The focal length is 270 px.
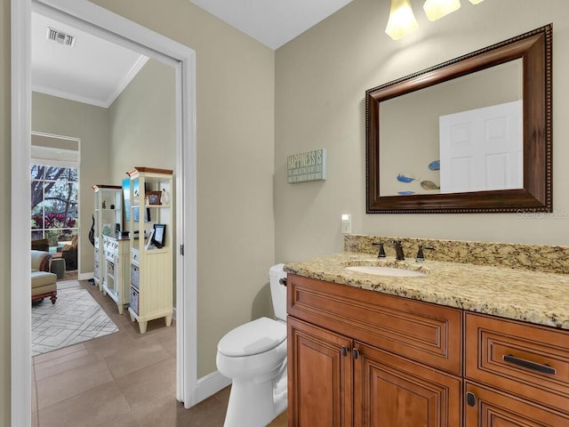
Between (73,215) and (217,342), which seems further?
(73,215)

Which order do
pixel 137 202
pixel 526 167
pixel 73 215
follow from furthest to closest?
pixel 73 215 > pixel 137 202 > pixel 526 167

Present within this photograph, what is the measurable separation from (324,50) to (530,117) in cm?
133

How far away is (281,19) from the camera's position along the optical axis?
1953mm

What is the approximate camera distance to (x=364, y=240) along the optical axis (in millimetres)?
1699

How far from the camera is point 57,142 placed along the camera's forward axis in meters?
4.87

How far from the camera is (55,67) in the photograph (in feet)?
12.3

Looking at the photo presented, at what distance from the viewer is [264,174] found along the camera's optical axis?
2250mm

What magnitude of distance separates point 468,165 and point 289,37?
165 cm

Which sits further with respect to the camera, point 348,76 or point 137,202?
point 137,202

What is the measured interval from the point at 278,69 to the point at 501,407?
2405 mm

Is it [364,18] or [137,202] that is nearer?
[364,18]

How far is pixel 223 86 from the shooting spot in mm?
1968

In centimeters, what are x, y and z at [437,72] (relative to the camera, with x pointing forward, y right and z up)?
(142, 80, 73)

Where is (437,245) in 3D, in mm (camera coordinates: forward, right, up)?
(1404, 789, -167)

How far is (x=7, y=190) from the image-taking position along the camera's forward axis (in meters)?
1.20

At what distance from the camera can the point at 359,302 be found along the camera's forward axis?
1048 millimetres

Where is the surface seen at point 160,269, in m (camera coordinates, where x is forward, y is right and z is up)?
(2.93, -1.33, -0.60)

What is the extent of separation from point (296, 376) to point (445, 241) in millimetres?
987

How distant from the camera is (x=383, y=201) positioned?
164 centimetres

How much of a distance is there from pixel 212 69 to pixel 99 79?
340cm

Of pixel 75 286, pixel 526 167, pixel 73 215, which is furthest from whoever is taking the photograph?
pixel 73 215

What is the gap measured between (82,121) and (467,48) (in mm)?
5837
